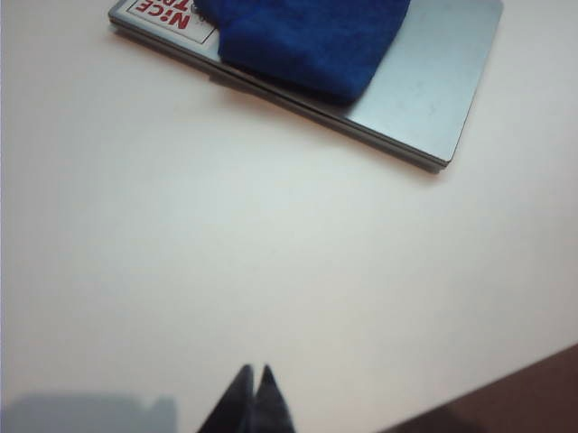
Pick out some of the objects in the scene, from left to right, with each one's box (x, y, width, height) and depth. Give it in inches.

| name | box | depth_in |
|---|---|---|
| silver laptop | [109, 0, 394, 171] | 13.9 |
| dark blue cloth | [195, 0, 215, 102] | 13.3 |

